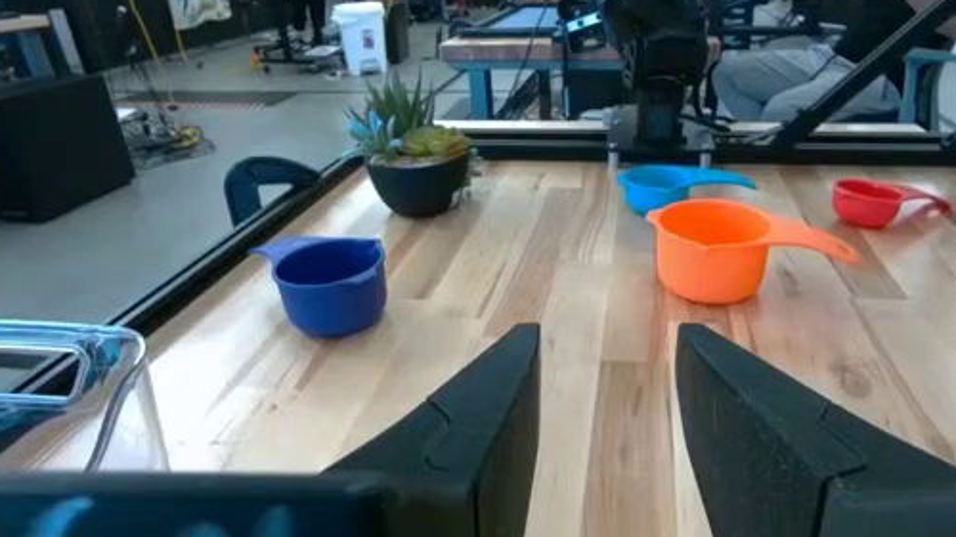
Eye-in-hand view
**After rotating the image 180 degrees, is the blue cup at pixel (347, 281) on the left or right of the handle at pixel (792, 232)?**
right

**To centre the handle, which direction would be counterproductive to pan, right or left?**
left

